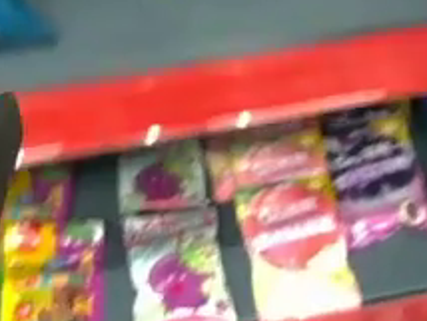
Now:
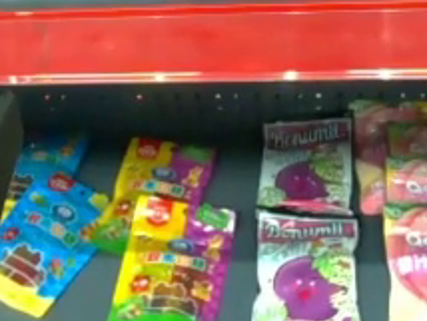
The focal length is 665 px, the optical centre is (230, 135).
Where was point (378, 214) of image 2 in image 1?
[230, 200]
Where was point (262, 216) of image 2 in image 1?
[127, 223]
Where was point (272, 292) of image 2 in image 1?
[148, 292]
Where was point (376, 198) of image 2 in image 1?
[227, 186]
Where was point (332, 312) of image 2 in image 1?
[205, 298]
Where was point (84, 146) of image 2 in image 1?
out of view
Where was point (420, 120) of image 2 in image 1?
hidden
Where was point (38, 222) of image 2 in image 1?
out of view
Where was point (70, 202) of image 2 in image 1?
out of view
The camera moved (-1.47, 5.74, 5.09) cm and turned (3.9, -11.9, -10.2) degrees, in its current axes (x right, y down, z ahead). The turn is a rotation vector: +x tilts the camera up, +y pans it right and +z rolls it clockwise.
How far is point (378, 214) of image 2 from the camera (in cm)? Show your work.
Match in image 1: (230, 200)
Lens distortion: small
With the camera's turn undone = (230, 200) rotated by (-3.9, 11.9, 10.2) degrees = (354, 259)
Parallax in y = 259 - 214 = 45 px
Pixels from centre = 259 - 135 = 124 px
Depth = (focal length × move down - pixels from centre × move ahead) / parallax = (665 × 5.74 - 124 × 5.09) / 45 = (3817.1 - 631.16) / 45 = 3185.94 / 45 = 70.8 cm
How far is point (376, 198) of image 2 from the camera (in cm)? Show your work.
Match in image 1: (227, 186)
Lens distortion: small
With the camera's turn undone = (227, 186) rotated by (-3.9, 11.9, 10.2) degrees = (353, 244)
Parallax in y = 244 - 198 = 46 px
Pixels from centre = 244 - 135 = 109 px
Depth = (focal length × move down - pixels from centre × move ahead) / parallax = (665 × 5.74 - 109 × 5.09) / 46 = (3817.1 - 554.81) / 46 = 3262.29 / 46 = 70.9 cm
